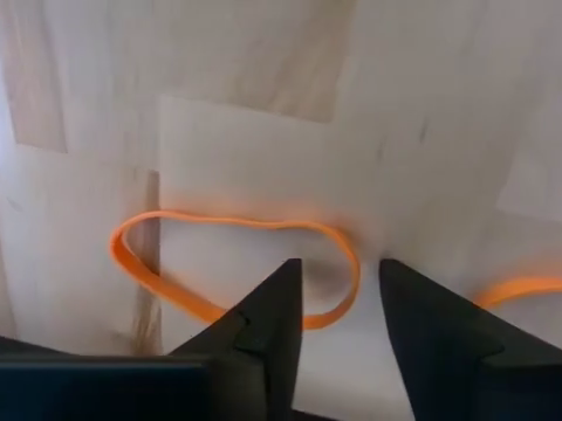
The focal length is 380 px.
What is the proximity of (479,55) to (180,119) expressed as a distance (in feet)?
0.203

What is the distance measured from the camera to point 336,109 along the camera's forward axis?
0.077 m

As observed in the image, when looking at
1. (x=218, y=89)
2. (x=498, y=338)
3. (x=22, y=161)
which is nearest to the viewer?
(x=498, y=338)

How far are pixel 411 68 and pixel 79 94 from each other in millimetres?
73

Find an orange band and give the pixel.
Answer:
(347, 275)

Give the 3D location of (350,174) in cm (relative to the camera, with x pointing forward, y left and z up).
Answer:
(8.2, -1.5, 0.8)

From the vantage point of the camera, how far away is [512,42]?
0.208ft

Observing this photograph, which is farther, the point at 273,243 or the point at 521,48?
the point at 273,243

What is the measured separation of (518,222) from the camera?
7.8 centimetres

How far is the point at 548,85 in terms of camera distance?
0.213ft

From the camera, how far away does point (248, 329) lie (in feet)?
0.215

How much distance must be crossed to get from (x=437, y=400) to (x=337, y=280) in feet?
0.119

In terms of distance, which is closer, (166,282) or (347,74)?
(347,74)

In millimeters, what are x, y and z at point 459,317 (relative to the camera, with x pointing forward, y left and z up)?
(67, -33, -20)

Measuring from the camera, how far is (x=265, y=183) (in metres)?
0.089

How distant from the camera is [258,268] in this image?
101 millimetres

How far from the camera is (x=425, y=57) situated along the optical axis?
6.8 centimetres
